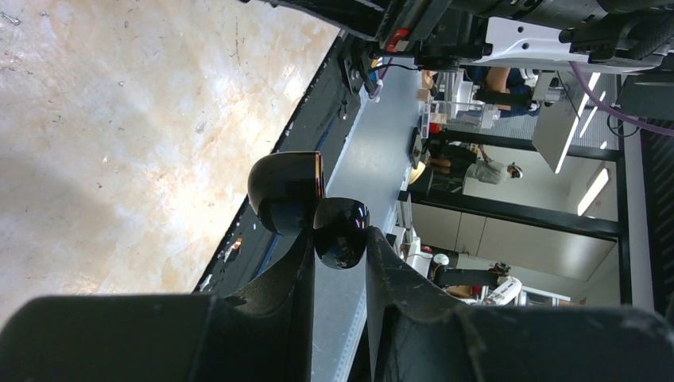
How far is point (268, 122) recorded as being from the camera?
0.983 ft

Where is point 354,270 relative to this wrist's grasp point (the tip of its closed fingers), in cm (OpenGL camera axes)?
(2.2, -12.4, -46.8)

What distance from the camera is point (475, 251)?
13.963 ft

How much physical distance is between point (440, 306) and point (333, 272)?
454 millimetres

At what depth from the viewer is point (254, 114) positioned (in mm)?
280

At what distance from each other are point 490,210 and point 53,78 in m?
4.452

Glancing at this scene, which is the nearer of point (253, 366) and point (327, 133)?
point (253, 366)

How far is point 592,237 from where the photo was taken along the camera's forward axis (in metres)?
3.829

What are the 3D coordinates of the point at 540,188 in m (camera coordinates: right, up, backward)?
(2.392, 0.034, -4.116)

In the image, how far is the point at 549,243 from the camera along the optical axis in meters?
3.963

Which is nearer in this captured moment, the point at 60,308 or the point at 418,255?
the point at 60,308

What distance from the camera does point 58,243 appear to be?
6.27 inches

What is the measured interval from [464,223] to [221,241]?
4.335m

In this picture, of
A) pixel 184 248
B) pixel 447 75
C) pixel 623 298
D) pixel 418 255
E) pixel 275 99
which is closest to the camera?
pixel 184 248

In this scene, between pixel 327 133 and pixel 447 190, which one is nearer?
pixel 327 133

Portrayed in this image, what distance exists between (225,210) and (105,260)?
9.6 centimetres

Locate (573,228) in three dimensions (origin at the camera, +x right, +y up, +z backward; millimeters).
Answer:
(2642, -422, -3893)

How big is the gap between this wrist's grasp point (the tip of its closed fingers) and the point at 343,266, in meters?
0.016

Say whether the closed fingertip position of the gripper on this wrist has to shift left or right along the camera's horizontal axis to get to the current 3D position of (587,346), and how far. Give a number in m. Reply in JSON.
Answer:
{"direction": "right", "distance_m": 0.023}

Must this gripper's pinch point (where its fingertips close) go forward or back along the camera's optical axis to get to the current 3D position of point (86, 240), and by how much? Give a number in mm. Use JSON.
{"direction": "forward", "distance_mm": 22}

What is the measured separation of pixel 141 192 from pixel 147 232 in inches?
1.01

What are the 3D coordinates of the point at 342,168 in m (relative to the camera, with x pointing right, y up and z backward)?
(-0.001, 0.031, -0.472)

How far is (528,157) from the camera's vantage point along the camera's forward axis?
13.793ft

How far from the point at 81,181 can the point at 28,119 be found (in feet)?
0.113

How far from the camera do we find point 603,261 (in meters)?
3.776

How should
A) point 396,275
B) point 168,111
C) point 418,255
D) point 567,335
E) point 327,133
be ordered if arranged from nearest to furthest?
1. point 567,335
2. point 396,275
3. point 168,111
4. point 327,133
5. point 418,255

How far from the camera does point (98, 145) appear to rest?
0.551ft
